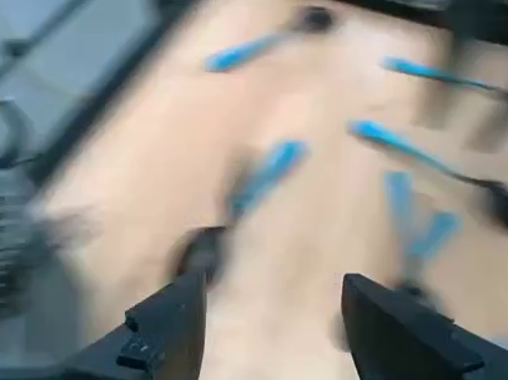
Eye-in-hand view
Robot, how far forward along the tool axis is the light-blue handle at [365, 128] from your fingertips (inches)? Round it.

13 in

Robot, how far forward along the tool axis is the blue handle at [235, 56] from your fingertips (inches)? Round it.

17 in

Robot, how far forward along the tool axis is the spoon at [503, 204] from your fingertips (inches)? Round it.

11 in

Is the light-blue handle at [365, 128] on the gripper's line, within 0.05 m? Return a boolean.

False

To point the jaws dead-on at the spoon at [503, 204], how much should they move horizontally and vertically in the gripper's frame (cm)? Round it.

Right by 23 cm and down by 6 cm

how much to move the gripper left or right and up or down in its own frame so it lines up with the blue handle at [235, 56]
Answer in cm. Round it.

Left by 3 cm and up by 8 cm

